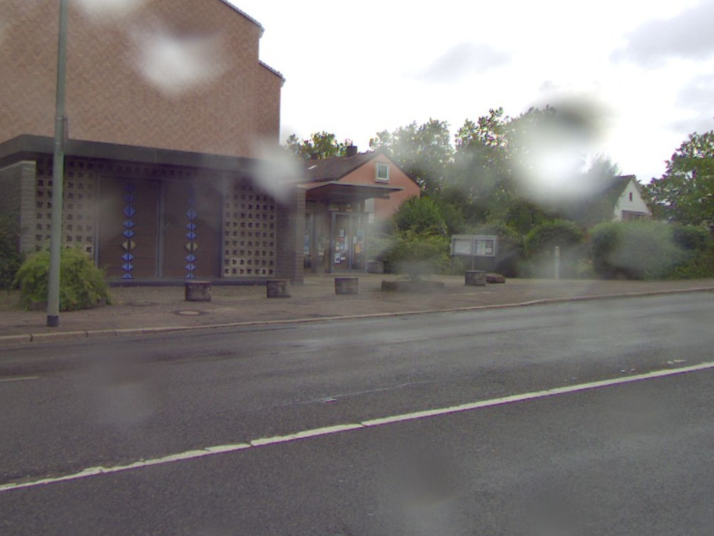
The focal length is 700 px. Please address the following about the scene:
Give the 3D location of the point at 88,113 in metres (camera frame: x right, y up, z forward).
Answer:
(-9.36, 5.19, 23.24)

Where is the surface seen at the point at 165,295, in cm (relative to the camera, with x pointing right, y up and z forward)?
(-424, -62, 1522)

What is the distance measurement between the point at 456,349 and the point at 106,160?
1460 cm

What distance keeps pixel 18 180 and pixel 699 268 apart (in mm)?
25304

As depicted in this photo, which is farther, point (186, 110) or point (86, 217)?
point (186, 110)

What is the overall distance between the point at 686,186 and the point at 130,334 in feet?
201

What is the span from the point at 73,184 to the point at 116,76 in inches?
243

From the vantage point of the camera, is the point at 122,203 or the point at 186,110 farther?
the point at 186,110

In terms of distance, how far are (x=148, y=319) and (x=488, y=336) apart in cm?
557

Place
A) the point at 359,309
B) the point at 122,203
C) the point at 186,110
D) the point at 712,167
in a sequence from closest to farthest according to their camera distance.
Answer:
the point at 359,309
the point at 122,203
the point at 186,110
the point at 712,167

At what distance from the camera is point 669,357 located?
28.9ft

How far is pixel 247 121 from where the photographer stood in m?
27.8

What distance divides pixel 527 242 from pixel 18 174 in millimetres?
20178

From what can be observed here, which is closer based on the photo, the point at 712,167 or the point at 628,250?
the point at 628,250

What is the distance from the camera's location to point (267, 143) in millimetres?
31615

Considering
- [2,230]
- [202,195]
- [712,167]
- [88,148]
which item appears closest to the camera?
[2,230]

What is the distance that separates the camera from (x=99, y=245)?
796 inches

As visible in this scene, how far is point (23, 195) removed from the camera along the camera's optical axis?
17.4 meters

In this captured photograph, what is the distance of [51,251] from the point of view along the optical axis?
10.9 m

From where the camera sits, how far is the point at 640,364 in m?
8.55

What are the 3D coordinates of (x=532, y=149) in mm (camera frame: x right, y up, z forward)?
(16451, 11050, 70972)

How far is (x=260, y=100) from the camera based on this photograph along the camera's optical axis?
3124cm

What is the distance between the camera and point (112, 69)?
935 inches
